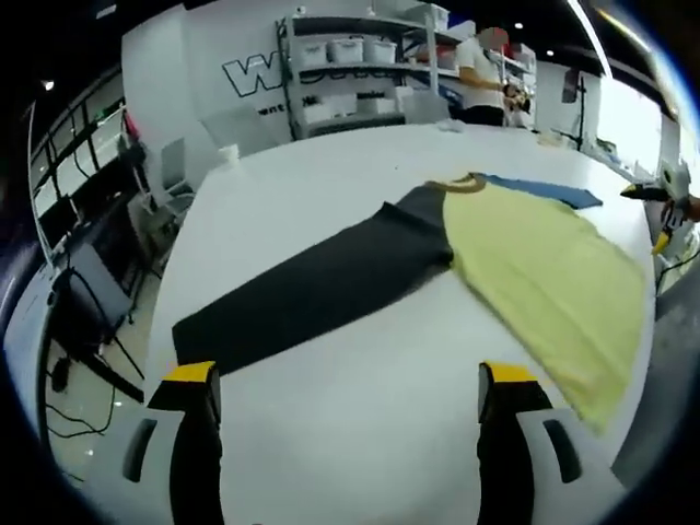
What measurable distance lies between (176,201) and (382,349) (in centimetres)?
209.8

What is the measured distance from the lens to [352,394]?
148 mm

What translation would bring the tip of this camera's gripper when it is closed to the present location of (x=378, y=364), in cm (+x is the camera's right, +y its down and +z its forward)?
(2.1, 2.7, 4.0)

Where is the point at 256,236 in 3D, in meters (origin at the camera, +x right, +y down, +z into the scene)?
(-0.143, -0.037, 0.318)

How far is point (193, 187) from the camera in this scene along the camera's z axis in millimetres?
1910

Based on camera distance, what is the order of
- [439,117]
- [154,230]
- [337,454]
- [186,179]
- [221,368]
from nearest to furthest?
1. [337,454]
2. [221,368]
3. [154,230]
4. [186,179]
5. [439,117]

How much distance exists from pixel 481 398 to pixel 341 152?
0.67 meters

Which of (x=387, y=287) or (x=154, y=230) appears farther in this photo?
(x=154, y=230)

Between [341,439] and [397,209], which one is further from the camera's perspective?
[397,209]

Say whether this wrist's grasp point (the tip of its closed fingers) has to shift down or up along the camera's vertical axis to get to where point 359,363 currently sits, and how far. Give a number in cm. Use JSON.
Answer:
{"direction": "down", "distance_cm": 2.7}

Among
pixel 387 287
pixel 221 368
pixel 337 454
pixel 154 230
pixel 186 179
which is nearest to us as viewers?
pixel 337 454

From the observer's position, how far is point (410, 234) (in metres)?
0.28

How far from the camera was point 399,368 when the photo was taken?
0.16 m

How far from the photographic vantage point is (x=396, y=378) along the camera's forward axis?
0.504 feet

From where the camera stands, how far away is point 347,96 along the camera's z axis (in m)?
1.93

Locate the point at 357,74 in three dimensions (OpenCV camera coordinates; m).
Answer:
(0.032, -2.188, 2.082)

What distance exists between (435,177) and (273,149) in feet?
2.28

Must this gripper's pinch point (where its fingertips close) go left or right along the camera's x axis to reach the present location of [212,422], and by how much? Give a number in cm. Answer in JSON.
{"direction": "left", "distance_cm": 5.2}

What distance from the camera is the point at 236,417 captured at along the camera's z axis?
13.2cm

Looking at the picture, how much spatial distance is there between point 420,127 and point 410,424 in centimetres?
114.8

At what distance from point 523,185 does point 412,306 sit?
424 mm

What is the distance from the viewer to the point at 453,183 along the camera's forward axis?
0.39 meters

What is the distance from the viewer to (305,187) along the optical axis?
1.429 feet

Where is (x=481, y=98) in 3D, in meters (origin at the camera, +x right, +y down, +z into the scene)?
(0.867, -1.109, 1.118)

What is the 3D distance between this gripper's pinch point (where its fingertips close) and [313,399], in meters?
0.06

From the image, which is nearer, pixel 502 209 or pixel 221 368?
pixel 221 368

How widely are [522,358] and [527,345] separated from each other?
0.045ft
